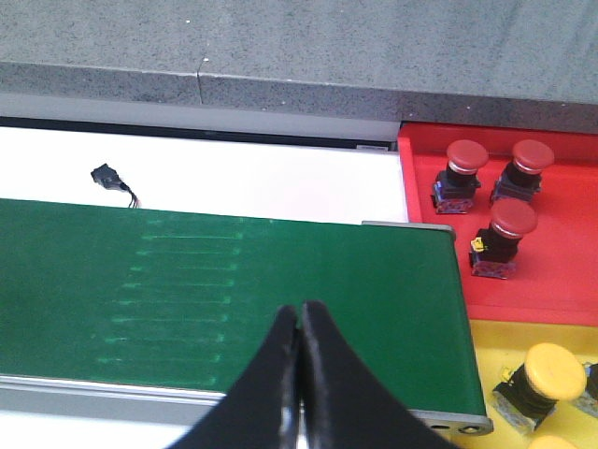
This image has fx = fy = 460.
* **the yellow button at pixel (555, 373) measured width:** 3.8 centimeters
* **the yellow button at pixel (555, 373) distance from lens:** 30.2 centimeters
